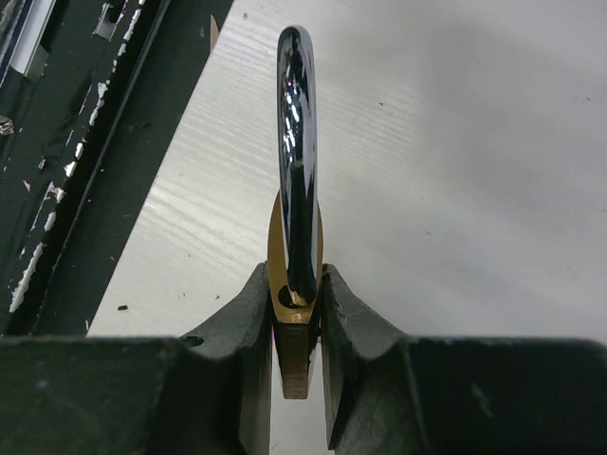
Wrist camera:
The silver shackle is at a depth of 77 mm.
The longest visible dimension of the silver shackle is 66 mm.
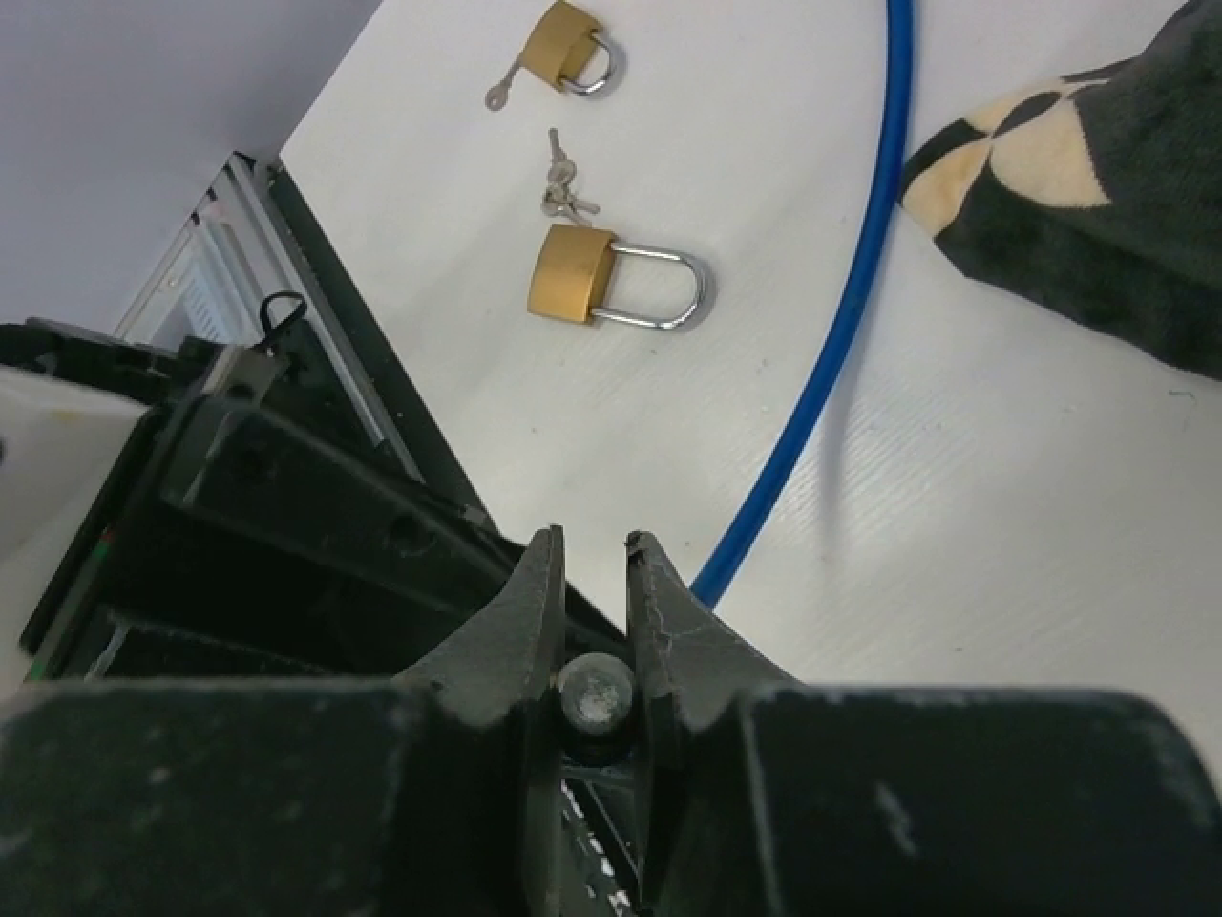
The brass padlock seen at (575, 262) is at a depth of 442 mm.
